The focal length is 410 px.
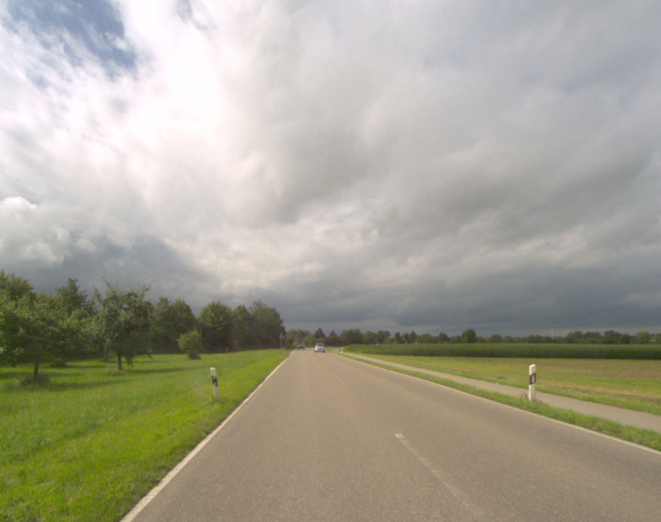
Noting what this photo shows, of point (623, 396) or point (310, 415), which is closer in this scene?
point (310, 415)

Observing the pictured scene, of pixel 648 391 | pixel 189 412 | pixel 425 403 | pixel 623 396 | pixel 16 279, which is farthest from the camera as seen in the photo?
pixel 16 279

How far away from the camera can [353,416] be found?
879 centimetres

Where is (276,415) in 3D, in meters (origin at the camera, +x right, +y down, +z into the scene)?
(-1.27, 3.51, 8.96)

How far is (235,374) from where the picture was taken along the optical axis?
2190cm

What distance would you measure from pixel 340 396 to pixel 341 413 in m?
2.82

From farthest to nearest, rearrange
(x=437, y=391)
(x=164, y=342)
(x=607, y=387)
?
(x=164, y=342) > (x=607, y=387) > (x=437, y=391)

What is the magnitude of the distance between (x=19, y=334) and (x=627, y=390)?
30.4m

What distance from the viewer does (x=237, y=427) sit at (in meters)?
7.75

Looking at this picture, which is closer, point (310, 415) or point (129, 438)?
point (129, 438)

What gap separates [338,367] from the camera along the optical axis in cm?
2525

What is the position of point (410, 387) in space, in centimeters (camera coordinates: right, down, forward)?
(281, 450, 1448)

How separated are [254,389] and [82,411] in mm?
5417

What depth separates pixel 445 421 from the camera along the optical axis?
818 cm

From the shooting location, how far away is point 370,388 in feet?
45.9

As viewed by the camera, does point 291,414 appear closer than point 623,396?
Yes

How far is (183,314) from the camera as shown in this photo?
76.3 meters

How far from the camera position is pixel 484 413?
9.10 meters

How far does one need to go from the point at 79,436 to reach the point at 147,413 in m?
2.94

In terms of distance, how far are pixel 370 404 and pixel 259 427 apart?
3.57 meters

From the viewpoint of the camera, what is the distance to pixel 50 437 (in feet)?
23.5

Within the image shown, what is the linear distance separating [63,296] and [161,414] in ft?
192

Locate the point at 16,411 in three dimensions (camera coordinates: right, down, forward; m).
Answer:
(-9.55, 4.46, 11.23)
